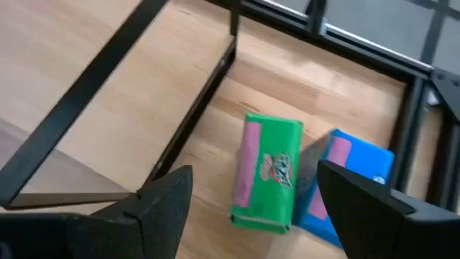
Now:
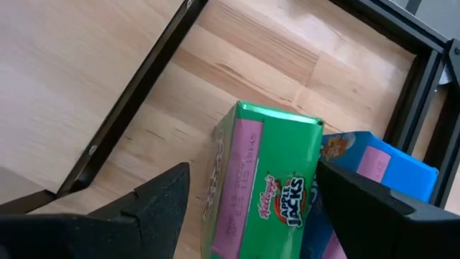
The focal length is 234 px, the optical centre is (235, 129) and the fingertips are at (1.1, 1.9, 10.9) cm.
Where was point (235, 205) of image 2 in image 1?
[246, 173]
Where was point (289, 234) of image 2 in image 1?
[281, 189]
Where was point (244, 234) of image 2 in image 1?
[252, 189]
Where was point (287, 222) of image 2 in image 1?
[279, 182]
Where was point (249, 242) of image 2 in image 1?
[256, 196]
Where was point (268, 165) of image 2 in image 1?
[265, 148]
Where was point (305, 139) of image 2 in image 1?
[288, 132]
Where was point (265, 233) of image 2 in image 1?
[265, 189]
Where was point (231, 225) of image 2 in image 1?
[244, 186]
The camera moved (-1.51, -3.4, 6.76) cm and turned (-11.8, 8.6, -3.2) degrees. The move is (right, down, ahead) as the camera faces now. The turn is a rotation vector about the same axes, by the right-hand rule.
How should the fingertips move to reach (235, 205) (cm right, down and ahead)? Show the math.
Same point in image 1: (246, 173)
Lens distortion: small
Corrected for the turn = (246, 173) rotated by (11.8, -8.6, 3.2) degrees = (210, 124)
Disparity in y = 124 − 205 = -81 px
Pixels from centre = 124 − 129 = -5 px
Depth = (focal length × move down − pixels from centre × move ahead) / disparity = (234 × (-3.4) − (-5) × 6.76) / (-81) = (-795.6 − (-33.8)) / (-81) = -761.8 / (-81) = 9.4 cm
Right of the camera = (x − centre x) × depth / focal length = (235 − 235) × 9.4 / 234 = 0.0 cm
Down from the camera = (y − centre y) × depth / focal length = (205 − 129) × 9.4 / 234 = 3.1 cm
Offset = (right, down, depth) − fingertips = (0.0, 3.1, 9.4) − (1.1, 1.9, 10.9) = (-1.1, 1.2, -1.5) cm
Would the fingertips close on that exact spot? yes
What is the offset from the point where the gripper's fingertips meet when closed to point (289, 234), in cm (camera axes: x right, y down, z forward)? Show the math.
Same point in image 1: (281, 189)
Lens distortion: small
Corrected for the turn = (281, 189) rotated by (11.8, -8.6, 3.2) degrees = (242, 140)
Disparity in y = 140 − 234 = -94 px
Pixels from centre = 140 − 129 = 11 px
Depth = (focal length × move down − pixels from centre × move ahead) / disparity = (234 × (-3.4) − 11 × 6.76) / (-94) = (-795.6 − 74.36) / (-94) = -869.96 / (-94) = 9.3 cm
Right of the camera = (x − centre x) × depth / focal length = (289 − 235) × 9.3 / 234 = 2.1 cm
Down from the camera = (y − centre y) × depth / focal length = (234 − 129) × 9.3 / 234 = 4.2 cm
Offset = (right, down, depth) − fingertips = (2.1, 4.2, 9.3) − (1.1, 1.9, 10.9) = (1.0, 2.3, -1.6) cm
Would the fingertips close on that exact spot? maybe
